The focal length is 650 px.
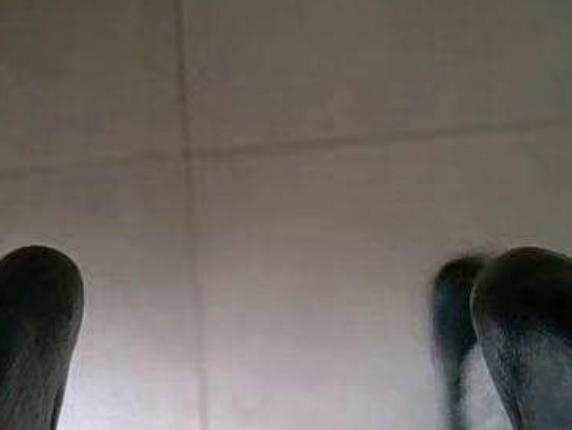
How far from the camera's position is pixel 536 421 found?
0.278 ft

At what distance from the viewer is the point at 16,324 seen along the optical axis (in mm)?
74

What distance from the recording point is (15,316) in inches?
2.96

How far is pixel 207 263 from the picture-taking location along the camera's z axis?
0.66 meters

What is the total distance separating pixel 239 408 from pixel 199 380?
5.1cm

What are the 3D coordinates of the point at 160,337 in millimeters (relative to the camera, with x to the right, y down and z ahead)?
(-132, 129, 665)

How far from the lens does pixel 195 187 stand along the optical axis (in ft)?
2.19

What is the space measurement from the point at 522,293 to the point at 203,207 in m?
0.59

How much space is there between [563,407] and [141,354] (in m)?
0.63

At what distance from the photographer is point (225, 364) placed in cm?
65.9

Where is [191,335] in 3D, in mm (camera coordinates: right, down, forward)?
(-98, 126, 662)

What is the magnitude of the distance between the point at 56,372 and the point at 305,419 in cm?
60.0

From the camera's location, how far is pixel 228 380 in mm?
659

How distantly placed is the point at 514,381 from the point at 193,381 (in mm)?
603

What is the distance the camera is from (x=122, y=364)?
66.7 centimetres

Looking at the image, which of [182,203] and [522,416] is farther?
[182,203]

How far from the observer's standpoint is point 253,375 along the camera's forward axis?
0.66 meters

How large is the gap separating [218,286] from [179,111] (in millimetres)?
186

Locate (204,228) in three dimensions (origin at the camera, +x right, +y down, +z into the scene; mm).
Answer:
(-85, 14, 665)
